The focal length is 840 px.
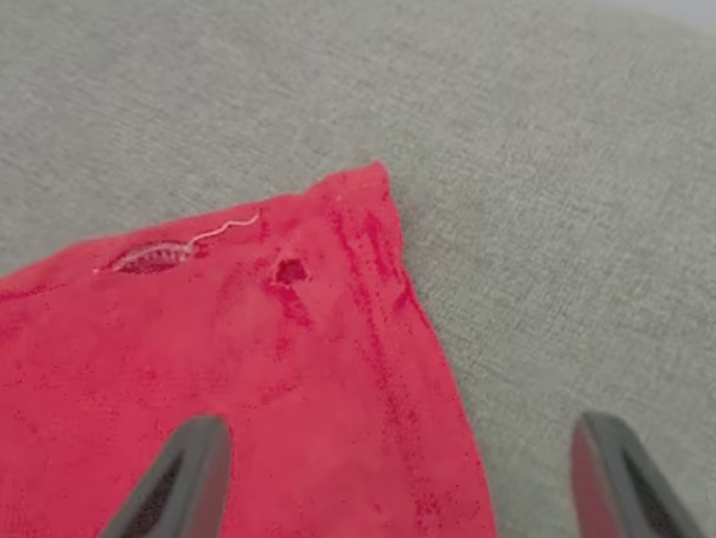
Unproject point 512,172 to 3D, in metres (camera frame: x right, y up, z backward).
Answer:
(0.048, 0.029, -0.257)

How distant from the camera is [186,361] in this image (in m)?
0.225

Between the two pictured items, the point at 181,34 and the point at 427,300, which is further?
the point at 181,34

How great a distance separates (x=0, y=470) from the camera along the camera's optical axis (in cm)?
21.4

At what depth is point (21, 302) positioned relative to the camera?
24.1cm

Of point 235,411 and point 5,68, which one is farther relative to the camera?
point 5,68

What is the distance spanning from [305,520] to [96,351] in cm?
7.6

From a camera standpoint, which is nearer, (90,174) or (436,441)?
(436,441)

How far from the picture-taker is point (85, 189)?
10.43 inches

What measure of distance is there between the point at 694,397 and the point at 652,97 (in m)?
0.110

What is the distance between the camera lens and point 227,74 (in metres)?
0.290

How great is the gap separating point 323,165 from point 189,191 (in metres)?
0.042

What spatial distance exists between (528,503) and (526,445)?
1.5cm

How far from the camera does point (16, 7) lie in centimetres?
32.2

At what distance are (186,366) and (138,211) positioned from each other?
5.9cm

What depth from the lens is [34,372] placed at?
229 millimetres

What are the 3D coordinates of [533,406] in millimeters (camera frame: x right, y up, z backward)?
(45, -35, -212)

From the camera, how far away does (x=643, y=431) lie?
207 mm

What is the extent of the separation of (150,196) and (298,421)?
92 millimetres

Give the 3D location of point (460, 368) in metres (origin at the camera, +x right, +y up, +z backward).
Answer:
(0.027, -0.027, -0.220)

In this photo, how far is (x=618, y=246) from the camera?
0.785ft
